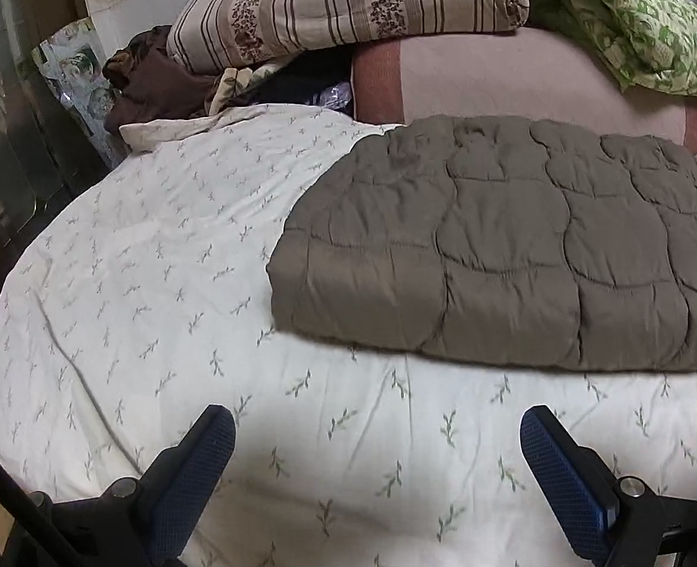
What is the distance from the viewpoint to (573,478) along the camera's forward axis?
6.8cm

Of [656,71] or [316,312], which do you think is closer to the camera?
[316,312]

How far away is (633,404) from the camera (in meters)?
0.22

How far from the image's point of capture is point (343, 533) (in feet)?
0.63

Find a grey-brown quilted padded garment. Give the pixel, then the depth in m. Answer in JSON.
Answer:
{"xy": [531, 245], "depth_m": 0.236}

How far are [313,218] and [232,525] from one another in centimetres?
23.3

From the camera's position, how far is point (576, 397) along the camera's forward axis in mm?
231

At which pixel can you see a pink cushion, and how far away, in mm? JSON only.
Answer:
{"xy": [501, 78], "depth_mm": 576}

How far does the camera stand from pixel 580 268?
221 mm

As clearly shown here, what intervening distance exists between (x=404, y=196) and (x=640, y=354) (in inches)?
8.82

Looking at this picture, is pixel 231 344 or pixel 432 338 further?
pixel 231 344

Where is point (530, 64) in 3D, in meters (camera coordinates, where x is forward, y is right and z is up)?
(0.554, 0.335, 0.427)

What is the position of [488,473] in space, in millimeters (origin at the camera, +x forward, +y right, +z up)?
(204, 89, -122)

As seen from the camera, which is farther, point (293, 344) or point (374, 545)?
point (293, 344)

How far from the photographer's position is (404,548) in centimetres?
17.9

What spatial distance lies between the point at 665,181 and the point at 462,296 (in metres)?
0.28

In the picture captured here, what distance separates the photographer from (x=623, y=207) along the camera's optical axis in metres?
0.24

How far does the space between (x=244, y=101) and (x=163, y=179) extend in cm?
26.1

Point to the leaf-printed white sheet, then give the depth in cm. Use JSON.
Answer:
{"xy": [153, 287], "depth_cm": 37.8}

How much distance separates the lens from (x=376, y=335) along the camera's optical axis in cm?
26.5
